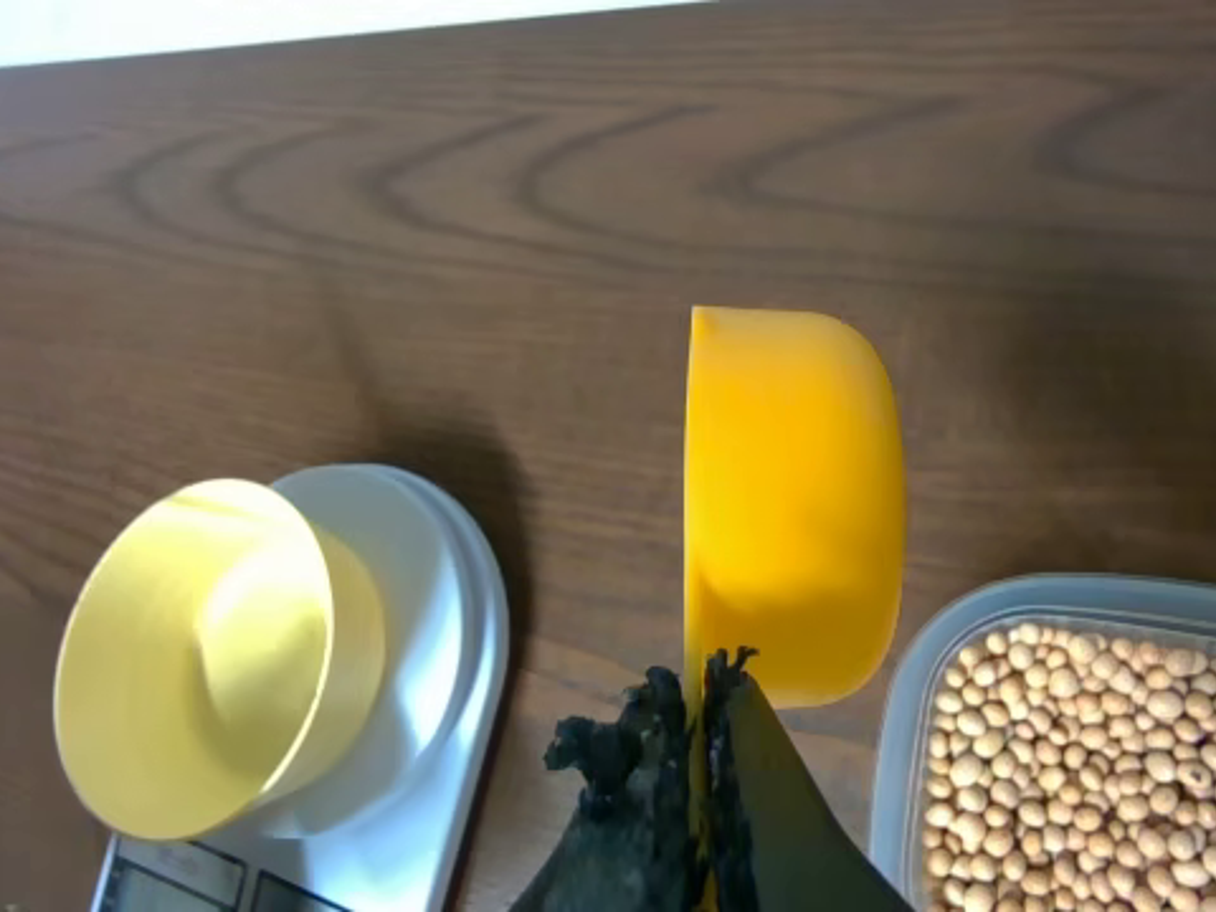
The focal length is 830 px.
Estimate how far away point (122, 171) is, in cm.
50.8
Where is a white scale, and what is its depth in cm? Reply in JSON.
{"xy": [350, 847], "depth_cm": 30.0}
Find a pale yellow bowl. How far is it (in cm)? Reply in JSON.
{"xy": [219, 649], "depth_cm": 32.1}
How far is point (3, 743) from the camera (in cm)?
39.4
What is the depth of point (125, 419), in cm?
43.9
